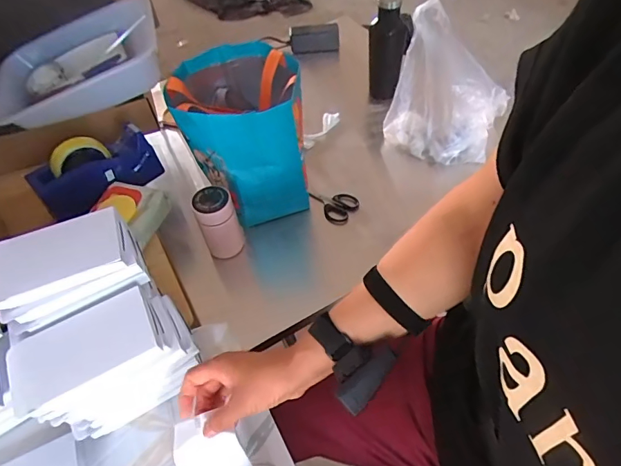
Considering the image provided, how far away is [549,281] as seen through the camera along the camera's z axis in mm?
237

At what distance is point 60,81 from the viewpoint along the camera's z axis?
895mm

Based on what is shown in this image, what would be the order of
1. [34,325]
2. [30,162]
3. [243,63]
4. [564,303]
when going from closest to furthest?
[564,303]
[34,325]
[243,63]
[30,162]

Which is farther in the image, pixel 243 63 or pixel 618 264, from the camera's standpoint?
pixel 243 63

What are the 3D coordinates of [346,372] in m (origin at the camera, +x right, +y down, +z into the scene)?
(0.035, 0.134, 0.415)

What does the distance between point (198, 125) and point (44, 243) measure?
26.7 centimetres

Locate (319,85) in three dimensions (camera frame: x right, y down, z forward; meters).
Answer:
(0.023, -0.384, 1.120)

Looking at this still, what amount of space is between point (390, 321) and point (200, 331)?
318 millimetres

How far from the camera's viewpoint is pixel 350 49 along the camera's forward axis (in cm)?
115.8

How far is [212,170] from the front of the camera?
29.16 inches

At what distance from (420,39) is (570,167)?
694 millimetres

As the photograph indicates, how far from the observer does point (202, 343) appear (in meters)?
0.62

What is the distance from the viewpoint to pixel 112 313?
1.583 ft

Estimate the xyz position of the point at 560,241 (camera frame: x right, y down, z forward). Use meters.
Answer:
(0.135, 0.005, 0.232)

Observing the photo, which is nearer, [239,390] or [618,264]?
[618,264]

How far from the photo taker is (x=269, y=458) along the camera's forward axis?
0.52 metres

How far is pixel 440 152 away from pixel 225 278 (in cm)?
49.0

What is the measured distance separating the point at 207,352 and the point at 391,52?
0.78 meters

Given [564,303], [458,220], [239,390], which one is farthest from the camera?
[239,390]

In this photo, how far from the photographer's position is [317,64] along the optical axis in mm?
1172

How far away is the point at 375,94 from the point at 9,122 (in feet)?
2.62

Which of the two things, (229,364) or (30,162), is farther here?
(30,162)

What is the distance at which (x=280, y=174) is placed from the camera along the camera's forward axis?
2.407ft
